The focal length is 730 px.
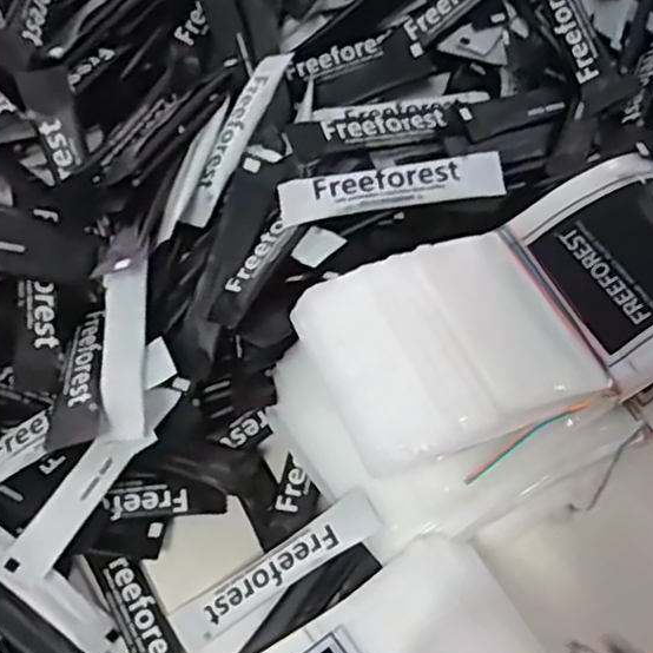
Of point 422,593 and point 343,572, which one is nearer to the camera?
point 422,593

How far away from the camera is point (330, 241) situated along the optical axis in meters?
0.394

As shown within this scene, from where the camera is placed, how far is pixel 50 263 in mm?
402

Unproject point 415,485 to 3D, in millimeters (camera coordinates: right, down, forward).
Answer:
(44, 78, 346)

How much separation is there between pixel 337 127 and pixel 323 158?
0.019 metres

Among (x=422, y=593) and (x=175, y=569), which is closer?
(x=422, y=593)

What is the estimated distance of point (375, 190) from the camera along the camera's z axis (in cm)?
39.3

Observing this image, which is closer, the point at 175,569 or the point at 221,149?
the point at 175,569

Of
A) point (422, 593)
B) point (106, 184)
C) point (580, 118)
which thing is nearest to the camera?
point (422, 593)

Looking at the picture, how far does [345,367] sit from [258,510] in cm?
10.9

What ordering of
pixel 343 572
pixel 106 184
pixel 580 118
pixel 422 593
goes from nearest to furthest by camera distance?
1. pixel 422 593
2. pixel 343 572
3. pixel 106 184
4. pixel 580 118

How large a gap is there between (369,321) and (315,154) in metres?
0.127

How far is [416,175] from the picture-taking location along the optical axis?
1.299 ft

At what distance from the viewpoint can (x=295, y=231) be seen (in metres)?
0.394

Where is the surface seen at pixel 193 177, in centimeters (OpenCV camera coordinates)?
(-7.2, -8.0, 42.0)

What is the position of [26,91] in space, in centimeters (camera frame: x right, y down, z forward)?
(-15.2, -11.8, 40.5)

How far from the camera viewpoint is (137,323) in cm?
38.4

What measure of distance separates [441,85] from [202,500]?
1.115 feet

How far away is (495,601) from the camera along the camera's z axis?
0.320 meters

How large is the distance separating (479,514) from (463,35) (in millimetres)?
325

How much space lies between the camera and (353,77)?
20.26 inches

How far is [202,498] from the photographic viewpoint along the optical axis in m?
0.396
